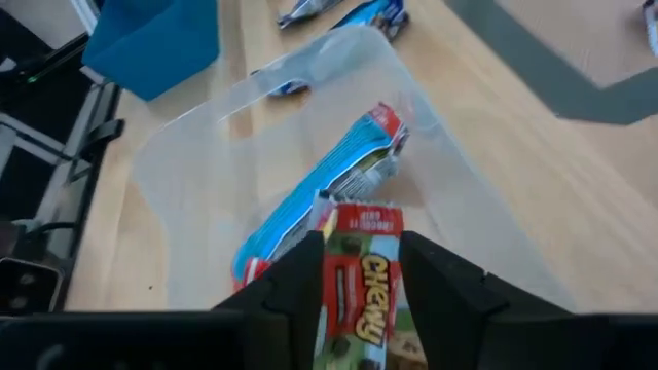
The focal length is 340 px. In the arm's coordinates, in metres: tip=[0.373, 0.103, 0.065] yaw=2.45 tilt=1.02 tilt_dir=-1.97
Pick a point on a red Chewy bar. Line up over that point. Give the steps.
Red Chewy bar: pixel (357, 288)
Going straight down, the gripper lands at: (365, 246)
Error right in the picture ≈ -0.004 m
Error up in the picture ≈ -0.012 m
Picture right, in the arm's axes = (cos(yaw), sin(yaw)) = (cos(2.45), sin(2.45)) = (-0.770, 0.638)
Picture up, in the arm's axes = (-sin(yaw), cos(yaw)) = (-0.638, -0.770)
Move = error right × picture right + error up × picture up = -0.004 × (-0.770, 0.638) + (-0.012) × (-0.638, -0.770) = (0.011, 0.007) m
New position = tip + move = (0.373, 0.103) + (0.011, 0.007) = (0.384, 0.110) m
Length of the move = √(0.011² + 0.007²) = 0.013 m
Lined up before moving (within 0.02 m)? 0.013 < 0.02, so yes
